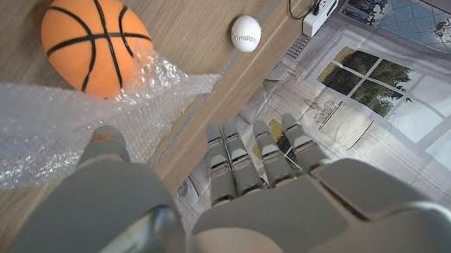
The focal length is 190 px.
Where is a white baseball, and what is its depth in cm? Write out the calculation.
Position in the image: (246, 33)
Edge pixels: (231, 33), (261, 33)
Apparent size = 261 − 231 = 30 px
Physical size ≈ 7.4 cm
Depth = focal length × physical size / apparent size = 190 × 7.4 / 30 = 46.9 cm
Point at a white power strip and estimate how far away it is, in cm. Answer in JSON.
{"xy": [321, 8], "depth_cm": 68.1}
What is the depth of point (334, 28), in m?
0.711
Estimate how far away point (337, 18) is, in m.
0.718
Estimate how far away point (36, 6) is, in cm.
21.8
